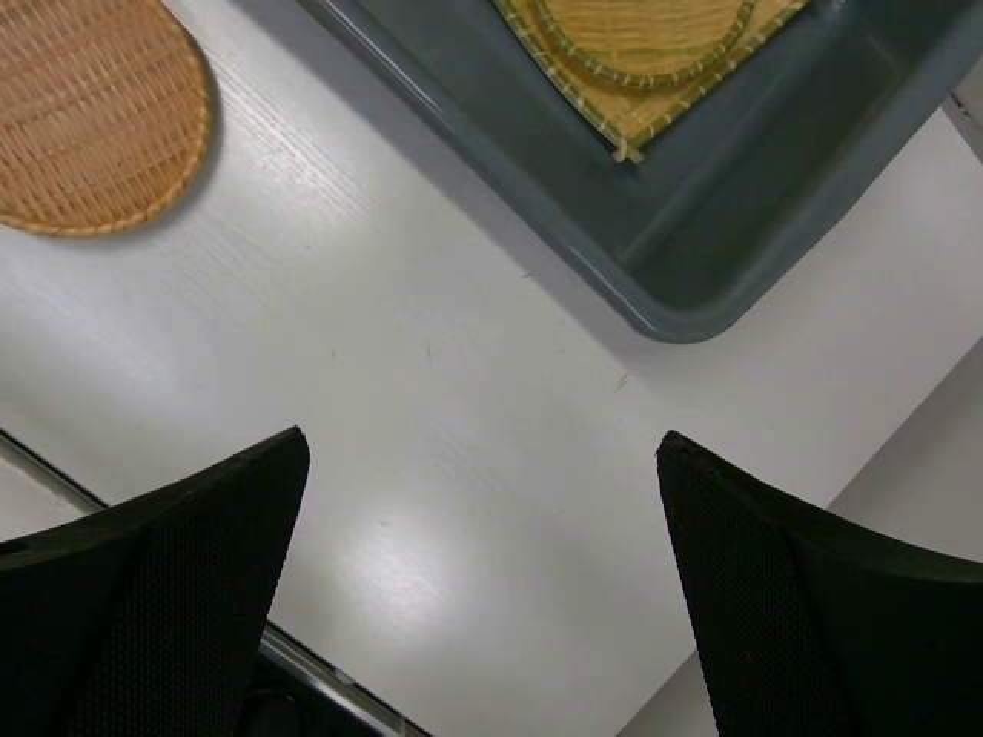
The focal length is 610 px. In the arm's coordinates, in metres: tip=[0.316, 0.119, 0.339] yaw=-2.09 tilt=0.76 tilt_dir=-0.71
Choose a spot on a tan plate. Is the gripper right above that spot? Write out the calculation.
Tan plate: at (103, 80)
Going straight down, the gripper lands at: (426, 336)
Error right in the image ≈ -0.214 m
Error up in the image ≈ 0.176 m
Image right, in the arm's axes = (cos(yaw), sin(yaw)) = (cos(-2.09), sin(-2.09)) = (-0.496, -0.868)
Image up, in the arm's axes = (-sin(yaw), cos(yaw)) = (0.868, -0.496)
Move = error right · image right + error up · image up = -0.214 · (-0.496, -0.868) + 0.176 · (0.868, -0.496) = (0.259, 0.098) m
Target = tip + move = (0.316, 0.119) + (0.259, 0.098) = (0.575, 0.217) m
Distance to move = √(0.259² + 0.098²) = 0.277 m
Lined up (within 0.02 m)? 0.277 ≥ 0.02, so no
